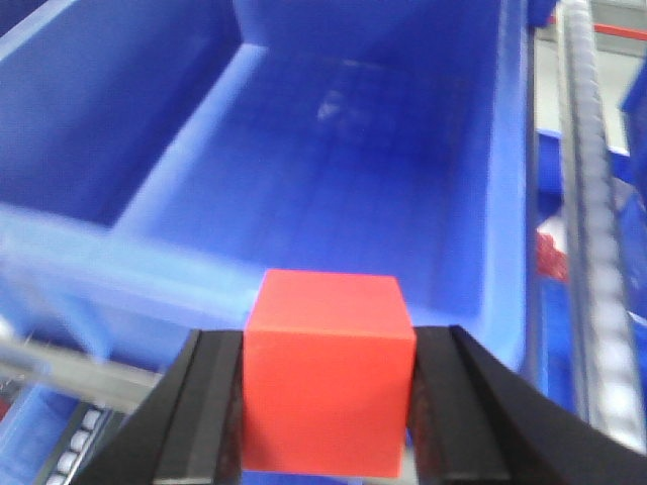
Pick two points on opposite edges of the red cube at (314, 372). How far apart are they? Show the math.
Actual size ≈ 3.4 cm
Endpoints: (243, 368), (411, 379)
Size in the image = √((411 − 243)² + (379 − 368)²) = 168 px
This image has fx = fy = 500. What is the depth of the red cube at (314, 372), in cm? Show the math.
Distance from the camera = focal length × actual size / size in the image = 500 × 3.4 / 168 = 10.1 cm
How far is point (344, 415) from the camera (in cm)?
10.4
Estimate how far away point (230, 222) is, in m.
0.469
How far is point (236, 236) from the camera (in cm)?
45.9
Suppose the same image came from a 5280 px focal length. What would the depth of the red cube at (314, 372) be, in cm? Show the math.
Distance from the camera = focal length × actual size / size in the image = 5280 × 3.4 / 168 = 106.9 cm
